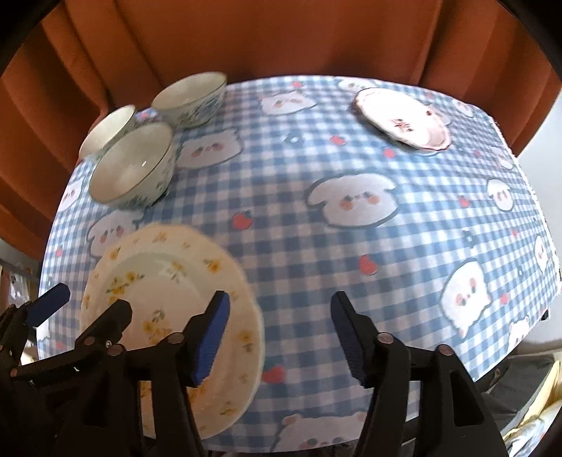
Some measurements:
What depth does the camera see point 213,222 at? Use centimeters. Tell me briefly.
The camera sees point 213,222 at a depth of 23.4 centimeters.

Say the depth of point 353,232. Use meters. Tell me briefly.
Along the camera's viewing axis, point 353,232 is 0.223 meters out.

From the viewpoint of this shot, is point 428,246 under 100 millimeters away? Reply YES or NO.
NO

